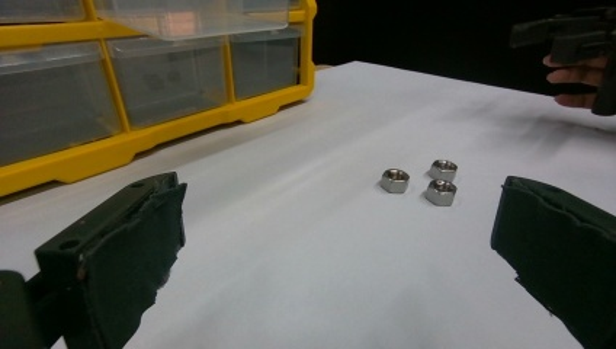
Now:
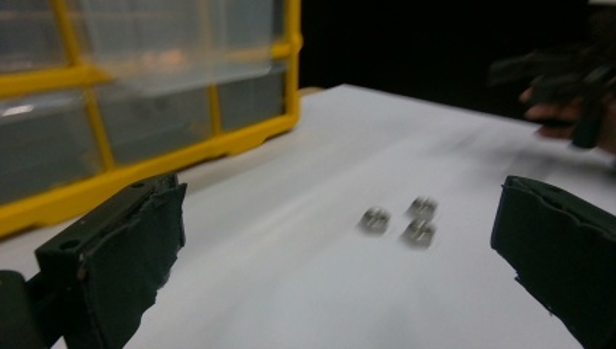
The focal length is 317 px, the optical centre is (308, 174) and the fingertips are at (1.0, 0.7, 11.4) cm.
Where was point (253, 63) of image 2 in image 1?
[269, 21]
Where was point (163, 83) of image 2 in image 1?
[179, 36]
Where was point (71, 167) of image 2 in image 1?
[88, 128]
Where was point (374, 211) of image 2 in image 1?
[392, 173]
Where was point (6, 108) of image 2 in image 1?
[19, 58]
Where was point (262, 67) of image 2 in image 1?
[279, 24]
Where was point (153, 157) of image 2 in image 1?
[167, 121]
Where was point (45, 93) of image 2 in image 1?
[61, 47]
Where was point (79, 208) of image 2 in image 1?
[97, 168]
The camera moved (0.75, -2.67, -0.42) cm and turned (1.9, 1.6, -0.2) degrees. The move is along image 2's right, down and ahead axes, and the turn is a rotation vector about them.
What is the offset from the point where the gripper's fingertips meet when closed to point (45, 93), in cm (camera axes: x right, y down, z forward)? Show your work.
Same point in image 1: (61, 47)
Lens distortion: small
Without the rotation = (61, 47) rotated by (-1.9, -1.6, 0.2) degrees = (50, 55)
Shift in y = 55 - 93 = -38 px
Pixels from centre = 55 - 174 = -119 px
Depth = (focal length × move down - pixels from centre × move ahead) / shift = (317 × (-2.67) - (-119) × (-0.42)) / (-38) = (-846.39 - 49.98) / (-38) = -896.37 / (-38) = 23.6 cm
Right of the camera ≈ -19.8 cm
Down from the camera ≈ -6.1 cm
Offset = (right, down, depth) - fingertips = (-19.8, -6.1, 23.6) - (1.0, 0.7, 11.4) = (-20.8, -6.8, 12.2) cm
Is that point where the fingertips would close? no
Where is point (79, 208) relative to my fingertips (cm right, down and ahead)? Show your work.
Same point in image 1: (97, 168)
Lens distortion: small
Without the rotation = (97, 168) rotated by (-1.9, -1.6, 0.2) degrees = (84, 178)
Shift in y = 178 - 208 = -30 px
Pixels from centre = 178 - 174 = 4 px
Depth = (focal length × move down - pixels from centre × move ahead) / shift = (317 × (-2.67) - 4 × (-0.42)) / (-30) = (-846.39 - (-1.68)) / (-30) = -844.71 / (-30) = 28.2 cm
Right of the camera ≈ -20.7 cm
Down from the camera ≈ 3.0 cm
Offset = (right, down, depth) - fingertips = (-20.7, 3.0, 28.2) - (1.0, 0.7, 11.4) = (-21.7, 2.3, 16.8) cm
Is that point where the fingertips would close? no
